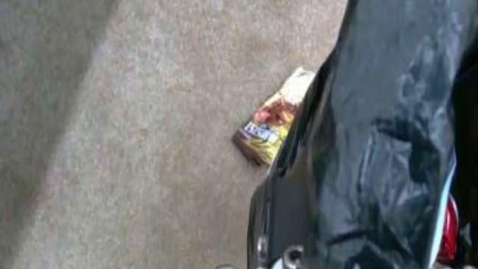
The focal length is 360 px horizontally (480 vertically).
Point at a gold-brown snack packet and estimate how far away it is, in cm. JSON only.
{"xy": [273, 121], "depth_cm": 59.9}
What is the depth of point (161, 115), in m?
0.555
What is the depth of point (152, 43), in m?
0.589
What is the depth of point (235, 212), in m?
0.545
